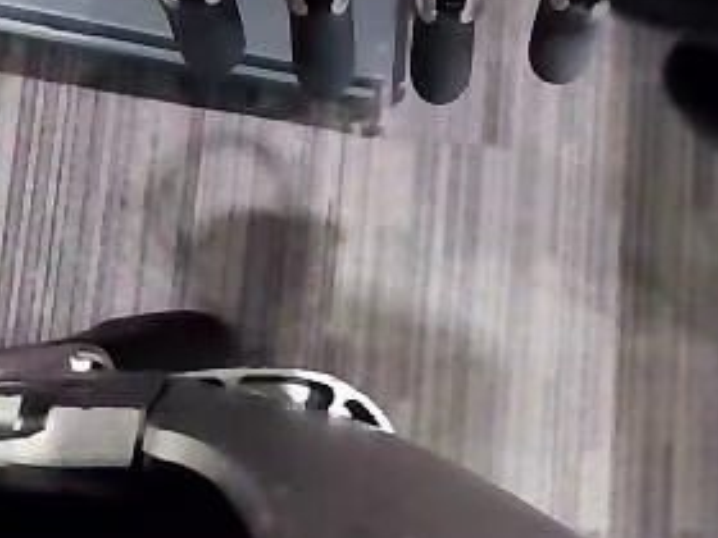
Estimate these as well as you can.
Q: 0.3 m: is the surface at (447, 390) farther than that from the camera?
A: yep
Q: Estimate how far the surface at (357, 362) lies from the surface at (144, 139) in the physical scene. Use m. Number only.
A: 0.231
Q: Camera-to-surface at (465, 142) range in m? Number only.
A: 0.651
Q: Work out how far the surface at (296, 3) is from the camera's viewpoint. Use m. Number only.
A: 0.160
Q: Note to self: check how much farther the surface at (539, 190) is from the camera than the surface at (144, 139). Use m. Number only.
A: 0.088
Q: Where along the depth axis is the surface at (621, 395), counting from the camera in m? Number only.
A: 0.676
